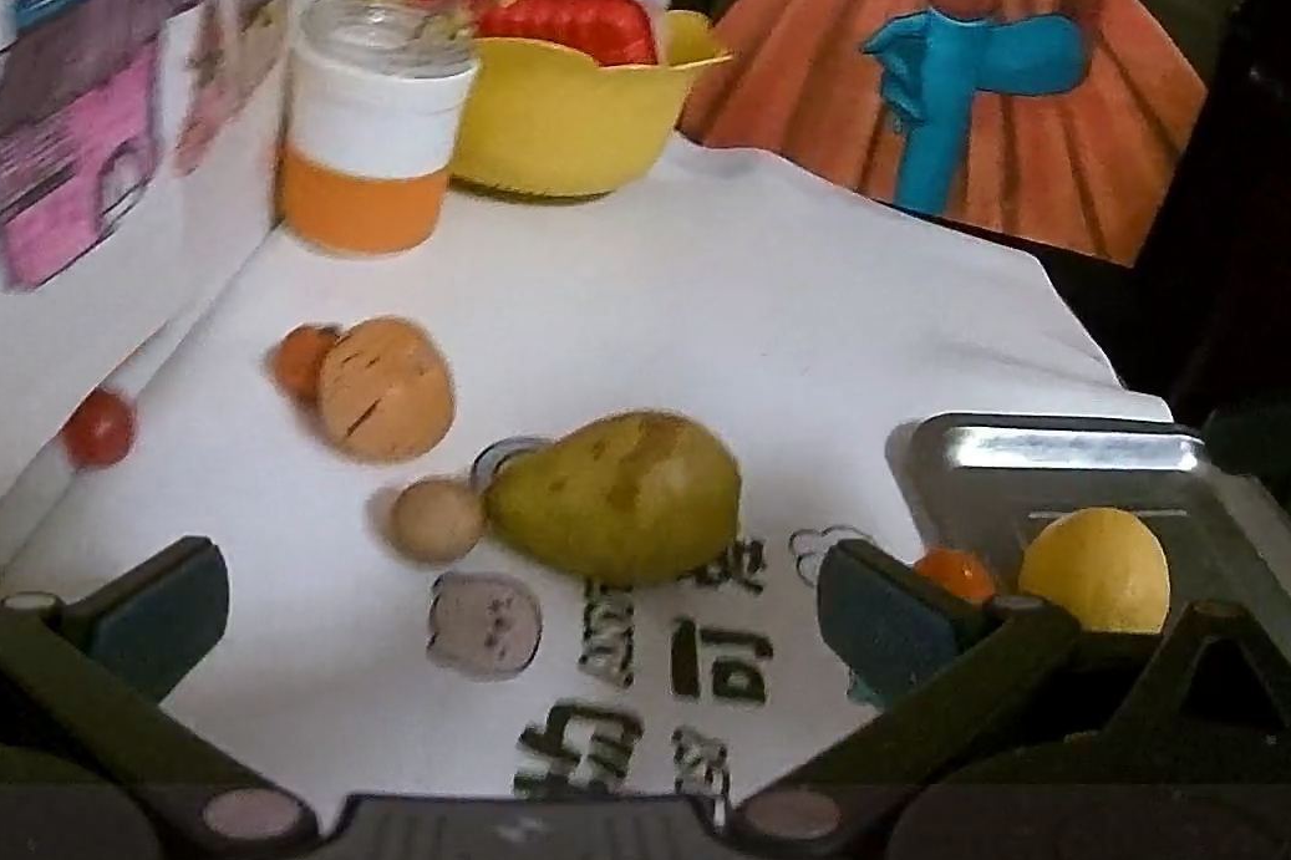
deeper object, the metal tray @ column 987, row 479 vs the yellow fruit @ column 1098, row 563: The metal tray
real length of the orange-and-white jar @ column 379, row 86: 4.7 inches
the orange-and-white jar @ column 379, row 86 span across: 2.9 inches
